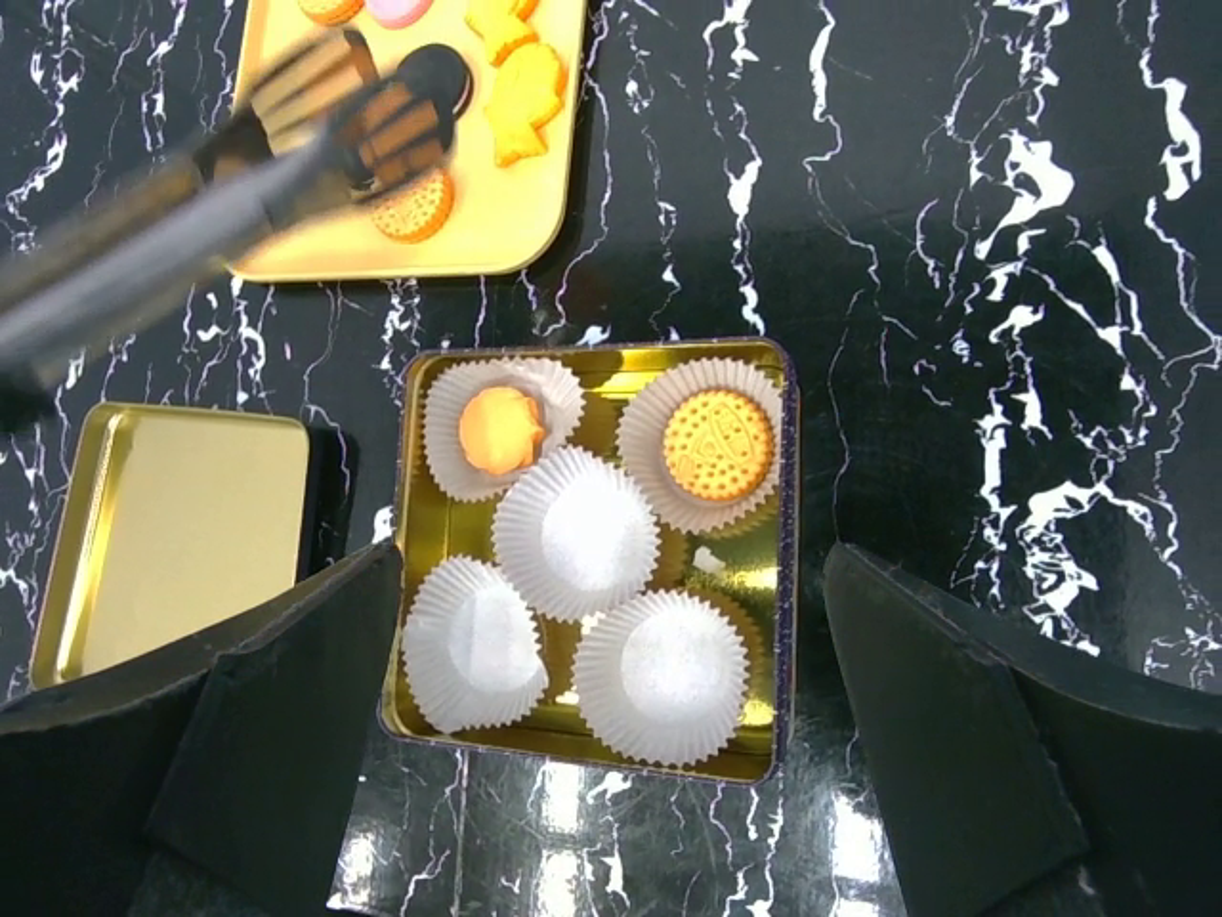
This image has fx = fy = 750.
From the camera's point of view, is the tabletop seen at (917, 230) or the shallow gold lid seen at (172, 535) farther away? The shallow gold lid sits farther back.
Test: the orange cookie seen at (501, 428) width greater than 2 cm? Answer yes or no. yes
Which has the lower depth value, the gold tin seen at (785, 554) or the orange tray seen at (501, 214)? the gold tin
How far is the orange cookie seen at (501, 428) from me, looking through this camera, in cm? 35.2 cm from the camera.
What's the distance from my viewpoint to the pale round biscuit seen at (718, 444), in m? I'd estimate 0.325 m.
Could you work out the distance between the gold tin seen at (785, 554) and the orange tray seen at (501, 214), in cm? I'd say 23.3 cm.
